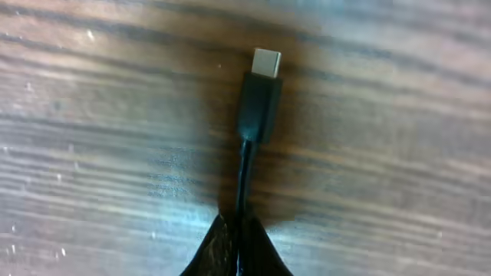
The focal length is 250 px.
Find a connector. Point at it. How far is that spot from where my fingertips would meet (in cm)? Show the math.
Where the fingertips would meet: pixel (242, 228), depth ≈ 9.5 cm
Connector: pixel (261, 83), depth ≈ 7.3 cm
Ahead = object depth - fingertip depth = 7.3 - 9.5 = -2.2 cm
Right of the fingertips ≈ 0.6 cm
Down from the fingertips ≈ -5.0 cm
Straight-line distance = sqrt(ahead^2 + right^2 + down^2) = sqrt((-2.2)^2 + 0.6^2 + (-5.0)^2) = 5.5 cm
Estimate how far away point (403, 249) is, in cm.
10.0
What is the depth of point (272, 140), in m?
0.09
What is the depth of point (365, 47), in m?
0.07
